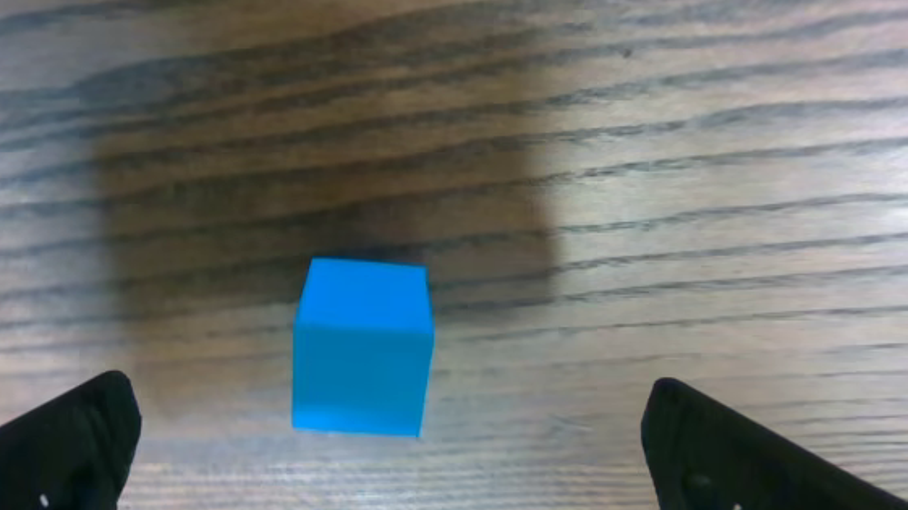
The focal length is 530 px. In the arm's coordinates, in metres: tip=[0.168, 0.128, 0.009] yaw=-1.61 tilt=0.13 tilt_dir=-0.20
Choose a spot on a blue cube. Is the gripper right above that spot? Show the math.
Blue cube: pixel (363, 348)
Going straight down, the gripper lands at: (389, 404)
Offset right in the picture ≈ -0.005 m
Offset up in the picture ≈ 0.012 m
Picture right, in the arm's axes = (cos(yaw), sin(yaw)) = (cos(-1.61), sin(-1.61)) = (-0.039, -0.999)
Picture up, in the arm's axes = (-sin(yaw), cos(yaw)) = (0.999, -0.039)
Move = offset right × picture right + offset up × picture up = -0.005 × (-0.039, -0.999) + 0.012 × (0.999, -0.039) = (0.012, 0.005) m
New position = tip + move = (0.168, 0.128) + (0.012, 0.005) = (0.180, 0.133) m
Distance to move = √(0.012² + 0.005²) = 0.013 m
Lined up (within 0.02 m)? 0.013 < 0.02, so yes
